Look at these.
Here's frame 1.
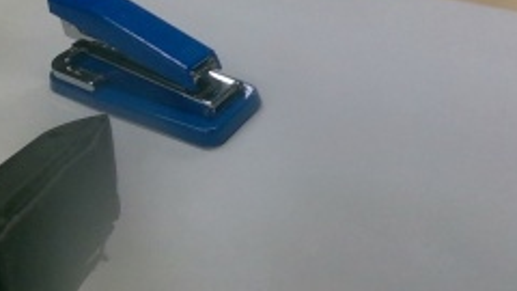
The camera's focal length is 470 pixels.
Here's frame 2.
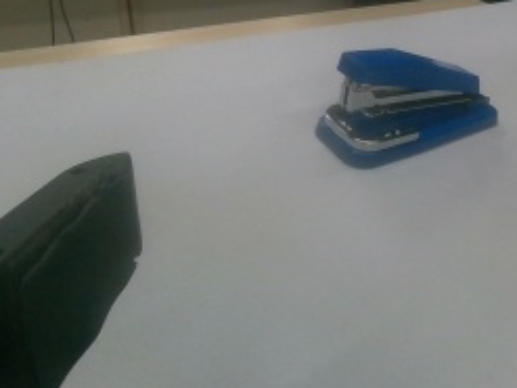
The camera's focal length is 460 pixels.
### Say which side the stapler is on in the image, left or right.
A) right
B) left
A

